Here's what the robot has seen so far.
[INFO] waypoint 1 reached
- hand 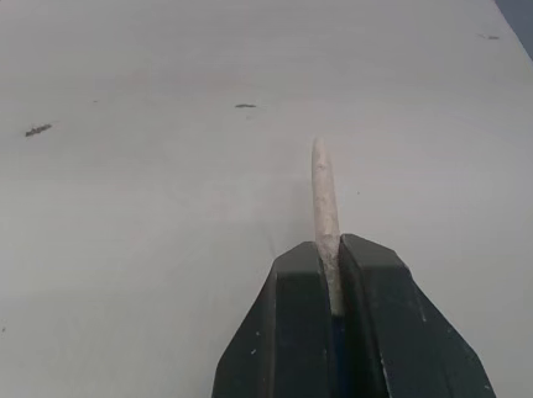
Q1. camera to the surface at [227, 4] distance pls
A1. 19.0 cm

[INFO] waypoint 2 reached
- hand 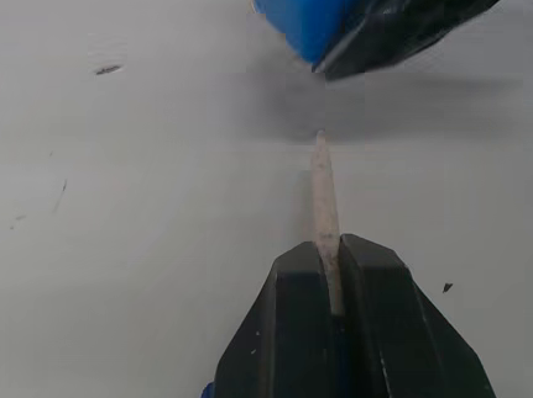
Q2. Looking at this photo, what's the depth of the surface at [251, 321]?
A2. 7.3 cm

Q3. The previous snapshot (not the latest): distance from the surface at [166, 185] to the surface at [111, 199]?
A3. 1.5 cm

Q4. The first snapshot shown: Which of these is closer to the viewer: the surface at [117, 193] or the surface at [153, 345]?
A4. the surface at [153, 345]

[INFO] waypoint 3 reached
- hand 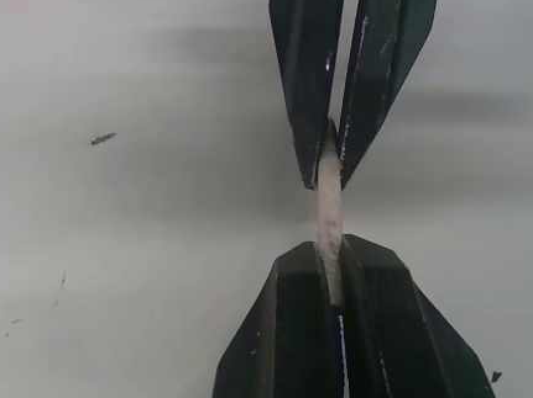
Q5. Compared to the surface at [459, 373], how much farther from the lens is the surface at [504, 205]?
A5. 6.3 cm

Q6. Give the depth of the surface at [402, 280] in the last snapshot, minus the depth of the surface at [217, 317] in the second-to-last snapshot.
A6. -3.6 cm

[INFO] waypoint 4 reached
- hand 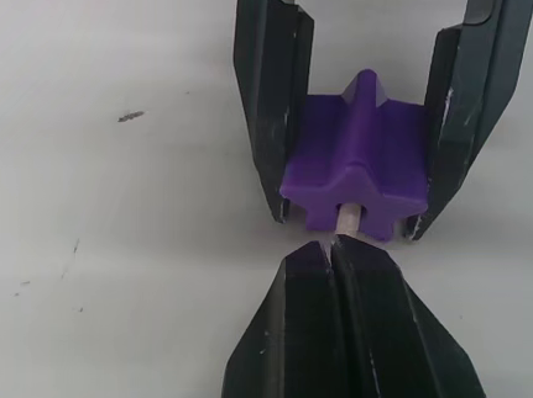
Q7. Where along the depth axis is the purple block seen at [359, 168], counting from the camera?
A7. 10.4 cm

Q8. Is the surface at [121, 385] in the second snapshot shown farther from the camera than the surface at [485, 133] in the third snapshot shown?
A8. no

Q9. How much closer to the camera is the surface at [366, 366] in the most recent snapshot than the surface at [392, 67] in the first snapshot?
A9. 11.0 cm

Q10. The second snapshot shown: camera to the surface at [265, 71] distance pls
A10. 15.7 cm

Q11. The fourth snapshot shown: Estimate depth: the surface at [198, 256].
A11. 12.5 cm

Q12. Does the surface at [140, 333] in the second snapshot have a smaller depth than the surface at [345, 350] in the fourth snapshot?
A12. no

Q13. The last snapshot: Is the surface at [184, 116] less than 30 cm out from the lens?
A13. yes

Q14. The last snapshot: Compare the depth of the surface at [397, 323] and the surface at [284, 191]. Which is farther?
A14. the surface at [284, 191]

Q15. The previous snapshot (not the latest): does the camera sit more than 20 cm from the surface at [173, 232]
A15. no

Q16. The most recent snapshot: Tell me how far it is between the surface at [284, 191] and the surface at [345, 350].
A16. 5.5 cm

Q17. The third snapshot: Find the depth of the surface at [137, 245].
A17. 12.4 cm

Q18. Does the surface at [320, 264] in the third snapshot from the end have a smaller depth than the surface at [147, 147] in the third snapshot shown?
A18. yes

